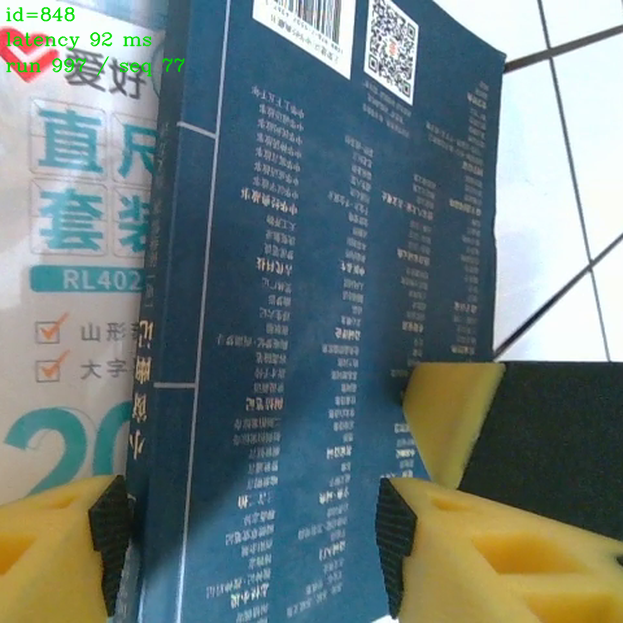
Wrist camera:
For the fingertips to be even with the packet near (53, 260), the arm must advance 27 mm.
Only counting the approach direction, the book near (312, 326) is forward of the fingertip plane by 40 mm.
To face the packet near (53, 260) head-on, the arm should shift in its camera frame up.
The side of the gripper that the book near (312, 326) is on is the right.
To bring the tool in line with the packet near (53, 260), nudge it left.
